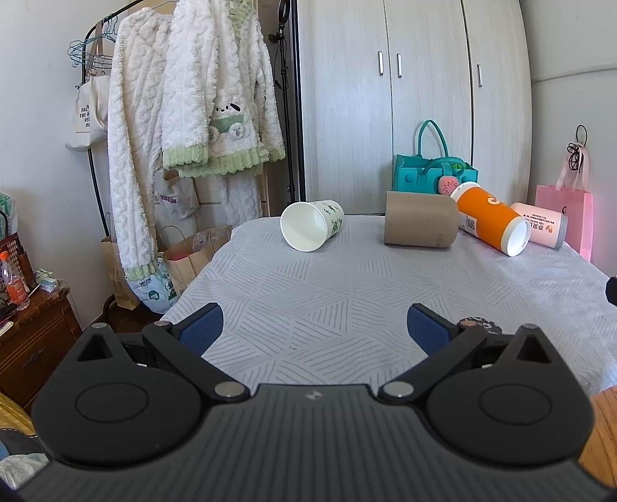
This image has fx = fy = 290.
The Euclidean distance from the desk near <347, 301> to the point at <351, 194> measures 85.9 cm.
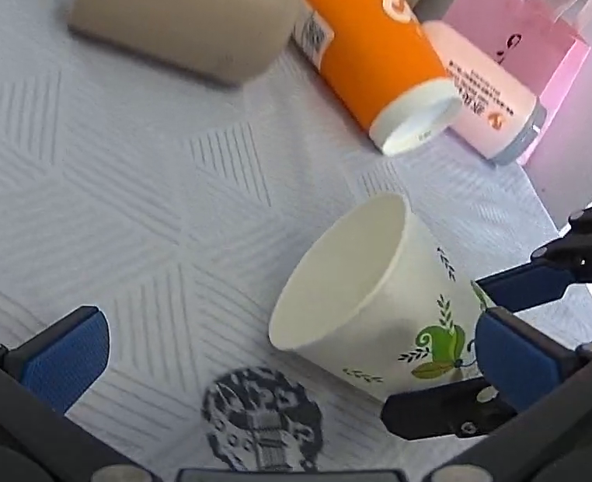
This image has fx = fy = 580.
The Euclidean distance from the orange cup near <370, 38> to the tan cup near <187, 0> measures 11.8 cm.
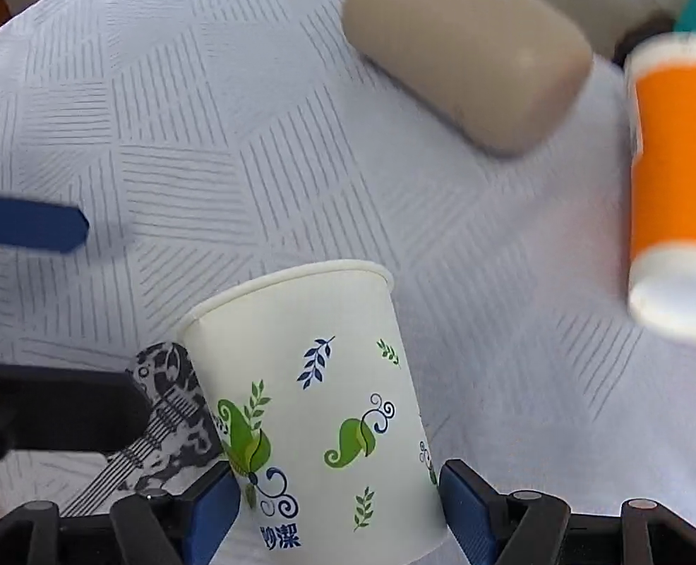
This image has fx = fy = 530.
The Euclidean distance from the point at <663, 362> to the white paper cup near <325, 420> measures 16.9 cm.
